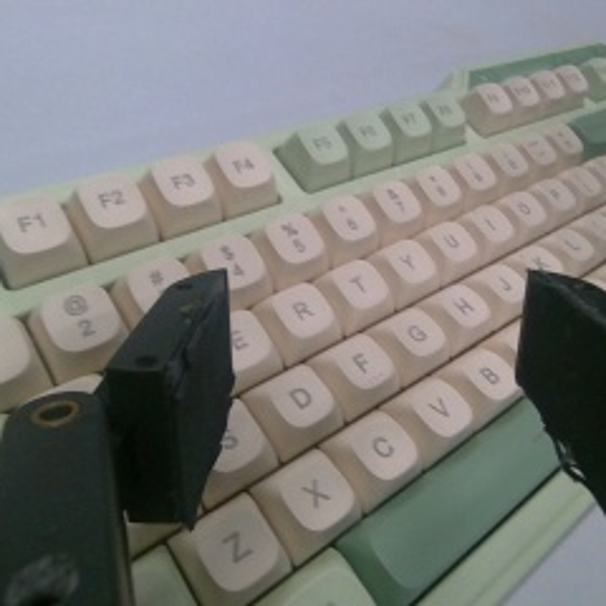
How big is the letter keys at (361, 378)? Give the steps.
True span ≈ 1.6 cm
Endpoints: (340, 345), (377, 402)
Span in pixels = √((377 − 340)² + (402 − 345)²) = 68 px
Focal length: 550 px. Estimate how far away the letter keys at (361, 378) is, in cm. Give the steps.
Depth = focal length × true span / span in pixels = 550 × 1.6 / 68 = 12.9 cm
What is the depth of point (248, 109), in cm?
23.3
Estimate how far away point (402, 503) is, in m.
0.12
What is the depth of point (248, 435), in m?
0.11
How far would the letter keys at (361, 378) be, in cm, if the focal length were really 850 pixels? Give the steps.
Depth = focal length × true span / span in pixels = 850 × 1.6 / 68 = 20.0 cm
